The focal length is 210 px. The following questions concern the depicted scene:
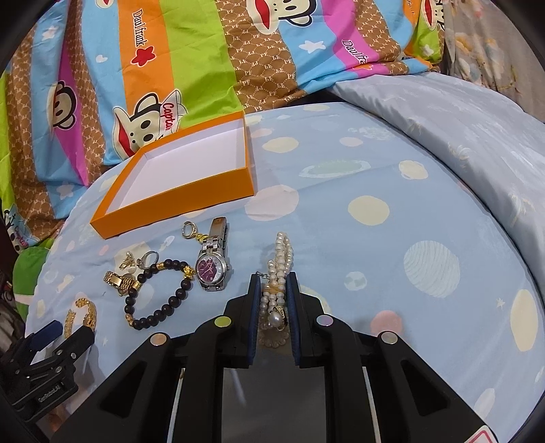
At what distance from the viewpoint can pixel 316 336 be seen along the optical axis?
0.068m

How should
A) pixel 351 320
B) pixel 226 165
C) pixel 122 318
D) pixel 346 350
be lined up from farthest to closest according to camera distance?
pixel 226 165 → pixel 122 318 → pixel 351 320 → pixel 346 350

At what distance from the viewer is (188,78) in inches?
14.59

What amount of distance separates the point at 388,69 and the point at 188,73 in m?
0.512

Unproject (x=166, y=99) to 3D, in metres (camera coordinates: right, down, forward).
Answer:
(-0.255, -0.308, 0.383)

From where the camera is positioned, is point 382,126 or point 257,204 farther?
point 382,126

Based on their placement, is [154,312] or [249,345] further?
[154,312]

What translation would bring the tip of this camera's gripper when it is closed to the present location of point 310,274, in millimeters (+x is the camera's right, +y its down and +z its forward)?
(23, -7, 4)

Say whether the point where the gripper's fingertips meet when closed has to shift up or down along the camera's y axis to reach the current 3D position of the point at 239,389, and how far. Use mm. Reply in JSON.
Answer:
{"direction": "down", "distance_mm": 53}

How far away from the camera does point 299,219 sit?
0.552 ft

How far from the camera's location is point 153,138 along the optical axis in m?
0.419

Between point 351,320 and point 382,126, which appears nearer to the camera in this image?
point 351,320

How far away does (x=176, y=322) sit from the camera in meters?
0.126

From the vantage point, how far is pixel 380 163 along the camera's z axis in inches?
7.86

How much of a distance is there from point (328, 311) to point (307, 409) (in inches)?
2.34

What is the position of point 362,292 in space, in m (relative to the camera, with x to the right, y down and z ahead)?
(0.055, 0.039, 0.118)

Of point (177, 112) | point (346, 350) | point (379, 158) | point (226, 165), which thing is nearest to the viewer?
point (346, 350)

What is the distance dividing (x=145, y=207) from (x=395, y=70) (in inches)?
25.95

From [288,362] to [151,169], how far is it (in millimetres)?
346

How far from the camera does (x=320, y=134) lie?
26.8cm

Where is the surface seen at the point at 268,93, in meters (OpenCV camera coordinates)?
(-0.012, -0.310, 0.410)

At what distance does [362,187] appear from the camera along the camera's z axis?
18.0 cm

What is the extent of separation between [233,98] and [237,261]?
0.401m

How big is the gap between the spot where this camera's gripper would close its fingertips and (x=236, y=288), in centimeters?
2.8

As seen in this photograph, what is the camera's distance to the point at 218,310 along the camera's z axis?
128mm

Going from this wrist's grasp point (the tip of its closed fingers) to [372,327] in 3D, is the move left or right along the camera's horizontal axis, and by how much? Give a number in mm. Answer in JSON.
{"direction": "right", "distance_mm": 55}

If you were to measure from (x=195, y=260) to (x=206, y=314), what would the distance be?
0.049 meters
